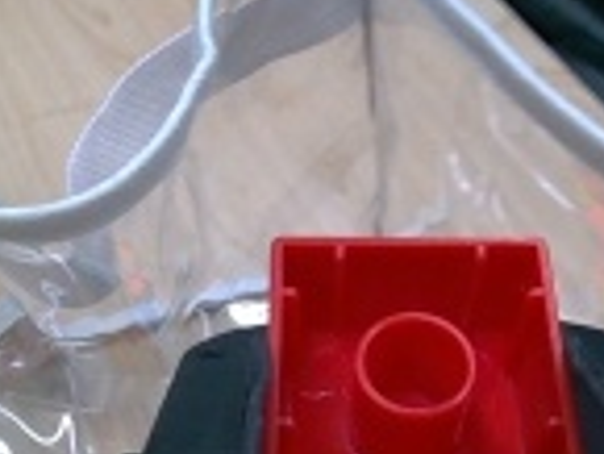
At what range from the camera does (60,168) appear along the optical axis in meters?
0.44

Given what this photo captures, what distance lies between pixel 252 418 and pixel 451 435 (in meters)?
0.02

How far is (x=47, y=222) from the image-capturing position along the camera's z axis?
0.18m

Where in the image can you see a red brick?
(422, 397)

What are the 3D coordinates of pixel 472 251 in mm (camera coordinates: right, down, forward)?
(21, 3, 111)

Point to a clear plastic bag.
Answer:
(77, 227)

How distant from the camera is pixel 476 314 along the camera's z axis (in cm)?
11.5

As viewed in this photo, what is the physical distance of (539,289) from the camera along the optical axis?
0.10 meters

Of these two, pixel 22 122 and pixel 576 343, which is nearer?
pixel 576 343

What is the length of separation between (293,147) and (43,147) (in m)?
0.12

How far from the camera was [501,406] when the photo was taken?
0.11 m

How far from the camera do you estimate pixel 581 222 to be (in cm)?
45.9

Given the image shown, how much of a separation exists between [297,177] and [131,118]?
195 mm

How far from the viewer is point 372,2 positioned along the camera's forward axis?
0.972 ft

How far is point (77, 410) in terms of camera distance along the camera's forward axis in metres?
0.35

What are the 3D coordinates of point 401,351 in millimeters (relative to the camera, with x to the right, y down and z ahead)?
(12, 15, 104)

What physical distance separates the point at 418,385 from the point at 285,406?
19 millimetres
